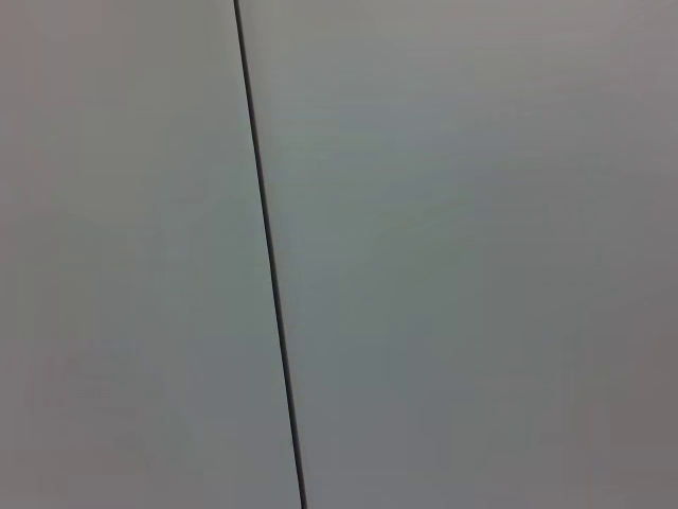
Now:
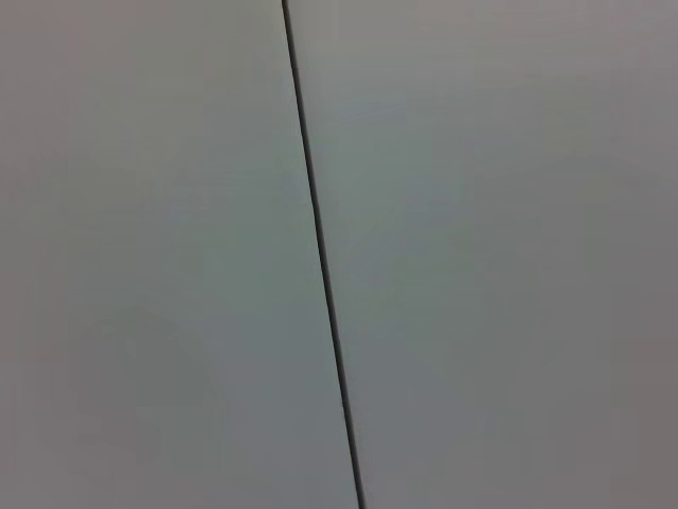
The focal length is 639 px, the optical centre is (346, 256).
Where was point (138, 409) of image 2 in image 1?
[107, 439]
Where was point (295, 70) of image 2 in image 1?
[257, 141]
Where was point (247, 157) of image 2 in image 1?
[212, 216]
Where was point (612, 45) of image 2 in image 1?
[528, 128]
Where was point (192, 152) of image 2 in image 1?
[164, 211]
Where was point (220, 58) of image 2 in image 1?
[192, 131]
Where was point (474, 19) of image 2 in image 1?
[411, 103]
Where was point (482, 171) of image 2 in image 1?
[417, 232]
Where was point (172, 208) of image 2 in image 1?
[144, 260]
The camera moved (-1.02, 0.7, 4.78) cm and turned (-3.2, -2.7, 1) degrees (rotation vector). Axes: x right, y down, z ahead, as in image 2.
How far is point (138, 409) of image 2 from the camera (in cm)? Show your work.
Match in image 1: (107, 439)
Lens distortion: small
Corrected for the turn = (107, 439) rotated by (3.2, 2.7, -1) degrees = (147, 402)
Disparity in x = 147 − 138 = 9 px, too small to triangulate
Depth by eye ≈ 30.7 cm
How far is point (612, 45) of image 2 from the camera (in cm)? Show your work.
Match in image 1: (528, 128)
Lens distortion: small
Corrected for the turn = (528, 128) rotated by (3.2, 2.7, -1) degrees = (561, 85)
Disparity in x = 561 − 612 = -51 px
Pixels from centre = 561 − 346 = 215 px
Depth = (focal length × move right − pixels from centre × move ahead) / disparity = (639 × (-1.02) − 215 × 4.78) / (-51) = (-651.78 − 1027.7) / (-51) = -1679.48 / (-51) = 32.9 cm
